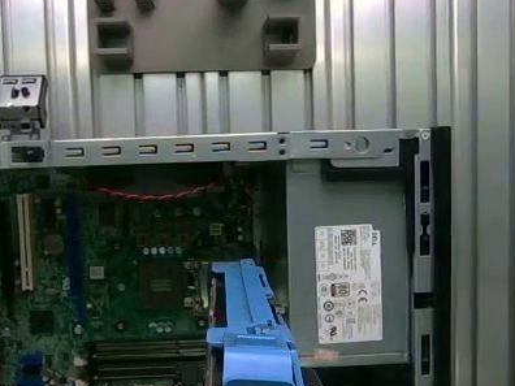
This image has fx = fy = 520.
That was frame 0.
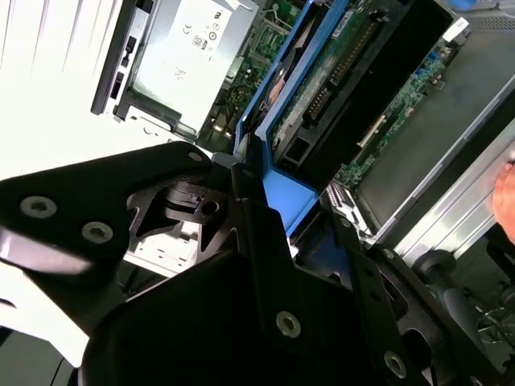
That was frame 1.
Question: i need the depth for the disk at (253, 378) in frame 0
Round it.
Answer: 5in

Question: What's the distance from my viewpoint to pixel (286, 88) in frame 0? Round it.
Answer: 19in

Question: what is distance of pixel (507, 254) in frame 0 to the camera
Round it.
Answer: 21in

